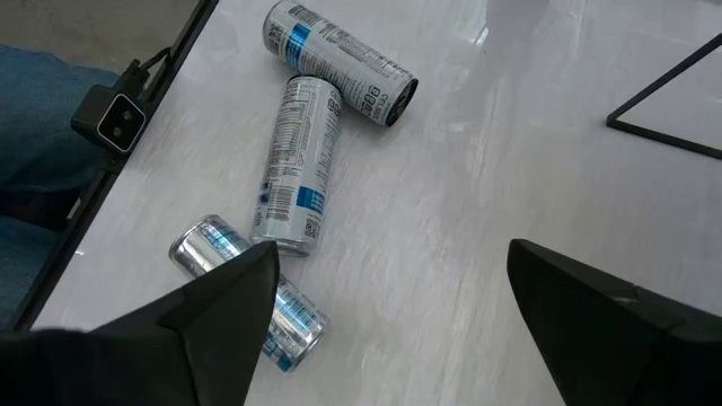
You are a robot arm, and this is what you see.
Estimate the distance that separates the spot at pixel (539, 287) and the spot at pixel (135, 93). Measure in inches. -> Close to 15.1 inches.
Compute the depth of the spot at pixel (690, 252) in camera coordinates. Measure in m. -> It's roughly 0.352 meters from the lens.
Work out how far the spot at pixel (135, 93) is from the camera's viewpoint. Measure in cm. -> It's 34.7 centimeters away.
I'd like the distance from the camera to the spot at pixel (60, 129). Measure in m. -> 0.458 meters from the camera.
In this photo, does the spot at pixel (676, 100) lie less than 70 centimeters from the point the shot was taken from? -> Yep.
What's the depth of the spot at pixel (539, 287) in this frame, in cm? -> Maybe 9.1 centimeters.
